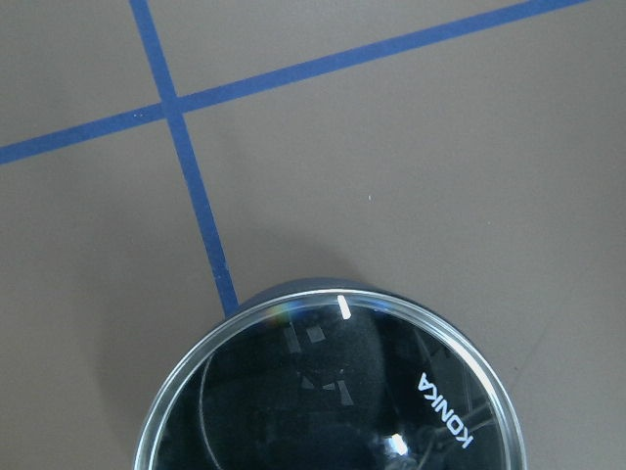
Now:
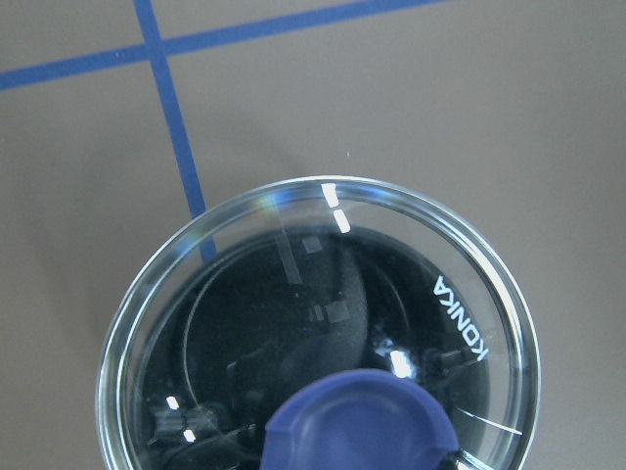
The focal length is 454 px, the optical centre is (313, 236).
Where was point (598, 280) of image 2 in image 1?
out of view
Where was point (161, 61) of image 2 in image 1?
[178, 118]
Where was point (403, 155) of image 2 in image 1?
[427, 196]
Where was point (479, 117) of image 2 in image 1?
[508, 152]
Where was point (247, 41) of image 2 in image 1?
[262, 92]
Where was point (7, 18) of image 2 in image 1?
[31, 87]
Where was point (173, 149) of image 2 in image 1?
[192, 203]
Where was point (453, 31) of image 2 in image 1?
[474, 65]
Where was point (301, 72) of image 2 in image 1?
[317, 119]
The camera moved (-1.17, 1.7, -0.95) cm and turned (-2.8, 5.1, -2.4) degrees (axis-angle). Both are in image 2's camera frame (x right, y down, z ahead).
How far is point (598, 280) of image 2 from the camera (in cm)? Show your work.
Same point in image 1: out of view, so can't triangulate
Depth: about 33.4 cm
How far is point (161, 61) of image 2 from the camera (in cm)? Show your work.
Same point in image 1: (178, 118)
Lens distortion: small
Without the rotation = (178, 118) rotated by (2.8, -5.1, 2.4) degrees = (136, 83)
Parallax in x = 136 - 161 = -25 px
Pixels from centre = 136 - 313 = -177 px
Depth = (focal length * move right - pixels from centre * move ahead) / parallax = (454 * (-1.17) - (-177) * (-0.95)) / (-25) = (-531.18 - 168.15) / (-25) = -699.33 / (-25) = 28.0 cm
